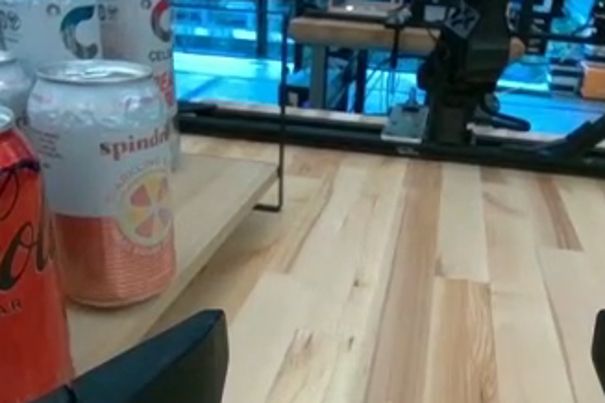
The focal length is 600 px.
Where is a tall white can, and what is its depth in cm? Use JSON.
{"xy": [45, 2], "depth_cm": 36.1}
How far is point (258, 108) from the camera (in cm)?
85.7
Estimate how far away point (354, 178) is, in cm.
67.8
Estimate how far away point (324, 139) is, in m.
0.775
